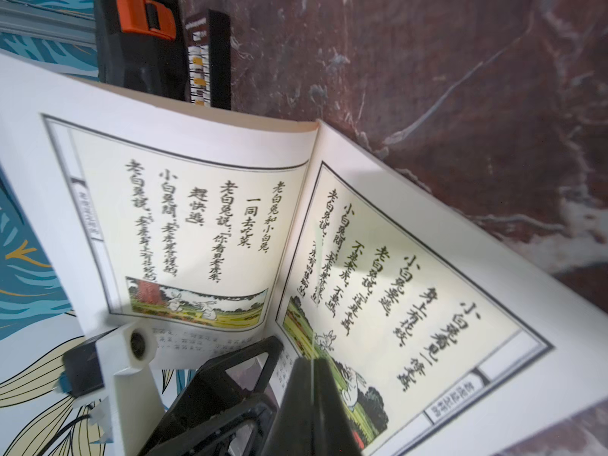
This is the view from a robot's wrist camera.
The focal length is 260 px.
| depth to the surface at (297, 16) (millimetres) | 157 |
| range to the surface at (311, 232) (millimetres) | 175 |
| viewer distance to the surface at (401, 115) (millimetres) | 116 |
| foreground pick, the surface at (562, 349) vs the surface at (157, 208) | surface at (562, 349) |
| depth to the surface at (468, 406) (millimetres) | 114 |
